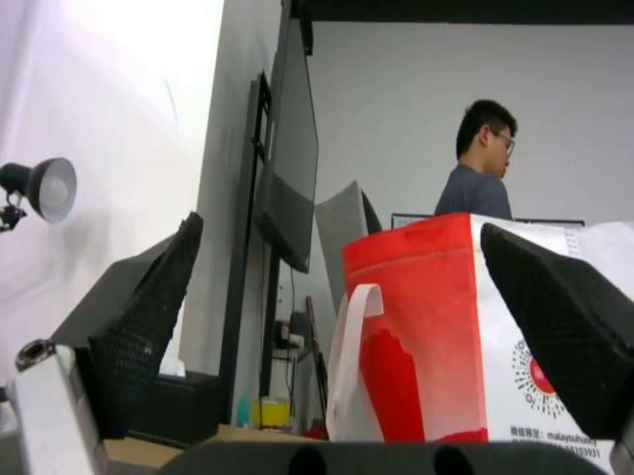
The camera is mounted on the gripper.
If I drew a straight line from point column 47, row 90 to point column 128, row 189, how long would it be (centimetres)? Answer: 40.6
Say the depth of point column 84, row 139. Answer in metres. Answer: 0.968
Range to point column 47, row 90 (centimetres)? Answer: 101.2
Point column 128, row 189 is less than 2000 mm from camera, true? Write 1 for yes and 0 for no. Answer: 1
